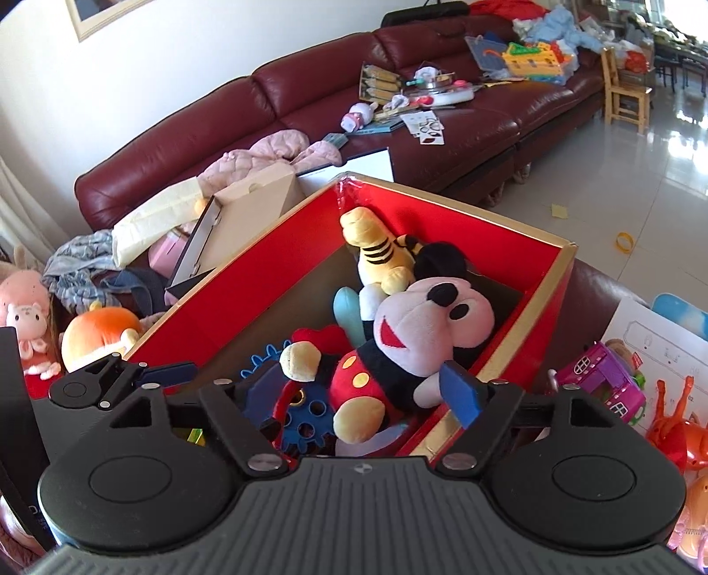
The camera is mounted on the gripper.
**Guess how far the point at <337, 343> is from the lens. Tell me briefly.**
In camera coordinates, the point at <337, 343> has a depth of 13.6 in.

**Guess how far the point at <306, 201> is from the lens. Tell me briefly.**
In camera coordinates, the point at <306, 201> has a depth of 13.6 in.

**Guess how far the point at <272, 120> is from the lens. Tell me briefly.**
In camera coordinates, the point at <272, 120> has a depth of 50.3 in.

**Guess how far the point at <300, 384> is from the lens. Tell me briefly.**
In camera coordinates, the point at <300, 384> has a depth of 13.0 in.

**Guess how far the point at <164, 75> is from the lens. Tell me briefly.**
In camera coordinates, the point at <164, 75> has a depth of 41.8 in.

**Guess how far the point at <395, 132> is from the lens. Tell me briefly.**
In camera coordinates, the point at <395, 132> has a depth of 45.2 in.

